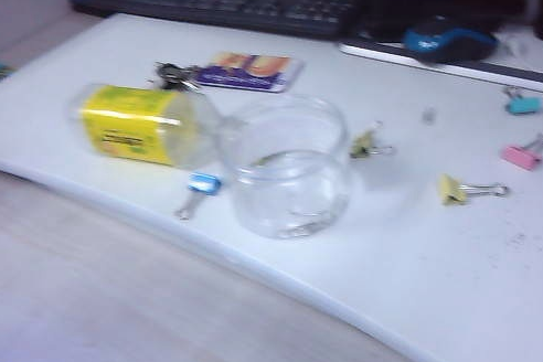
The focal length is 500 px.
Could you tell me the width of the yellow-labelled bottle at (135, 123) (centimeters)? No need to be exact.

About 7 centimeters

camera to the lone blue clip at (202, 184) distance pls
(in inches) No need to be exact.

About 17 inches

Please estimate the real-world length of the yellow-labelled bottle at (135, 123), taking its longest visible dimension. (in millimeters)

About 125 millimeters

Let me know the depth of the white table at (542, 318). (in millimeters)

About 305 millimeters

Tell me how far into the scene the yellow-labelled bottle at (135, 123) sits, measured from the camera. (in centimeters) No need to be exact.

About 44 centimeters

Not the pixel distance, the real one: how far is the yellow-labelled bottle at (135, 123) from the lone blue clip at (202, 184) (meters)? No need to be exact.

About 0.08 meters

